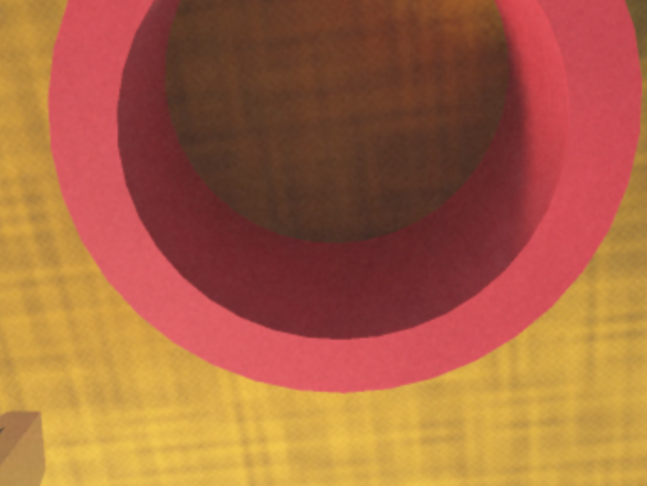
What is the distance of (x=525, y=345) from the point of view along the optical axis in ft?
0.690

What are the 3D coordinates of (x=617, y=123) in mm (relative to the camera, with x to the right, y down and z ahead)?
(49, -20, 140)

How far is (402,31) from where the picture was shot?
181 millimetres

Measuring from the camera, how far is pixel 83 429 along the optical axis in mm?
219

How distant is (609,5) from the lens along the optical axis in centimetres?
13.3

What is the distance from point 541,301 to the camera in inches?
6.00

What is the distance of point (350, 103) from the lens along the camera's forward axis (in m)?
0.187

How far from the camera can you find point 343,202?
19.6cm

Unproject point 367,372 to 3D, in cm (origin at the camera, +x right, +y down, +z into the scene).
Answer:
(0.8, 2.5, 15.8)

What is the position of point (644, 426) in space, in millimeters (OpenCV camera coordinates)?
(84, 48, 220)

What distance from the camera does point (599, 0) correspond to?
0.133 metres

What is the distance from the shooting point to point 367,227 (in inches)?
7.80

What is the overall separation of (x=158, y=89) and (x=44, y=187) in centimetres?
4.0
